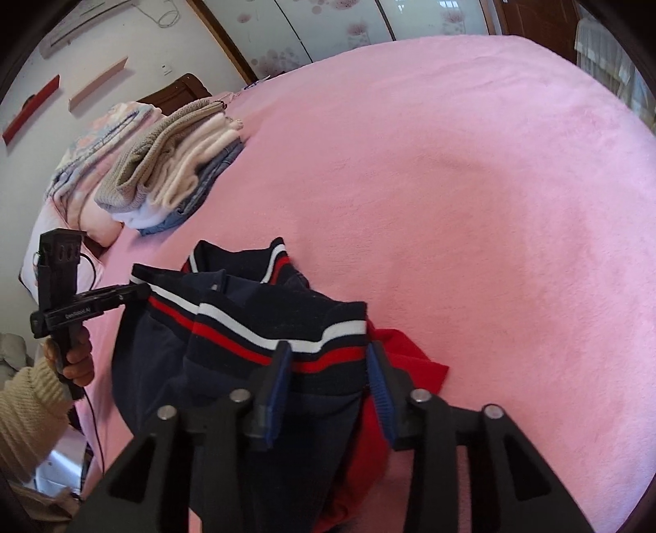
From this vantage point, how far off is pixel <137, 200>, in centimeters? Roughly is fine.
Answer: 33
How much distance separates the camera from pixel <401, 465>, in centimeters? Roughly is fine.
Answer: 10
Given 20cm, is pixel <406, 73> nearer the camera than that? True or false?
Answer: False
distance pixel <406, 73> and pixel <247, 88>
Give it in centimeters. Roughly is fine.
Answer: 163
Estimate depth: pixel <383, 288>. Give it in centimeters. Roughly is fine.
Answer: 16
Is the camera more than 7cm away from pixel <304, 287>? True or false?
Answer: True
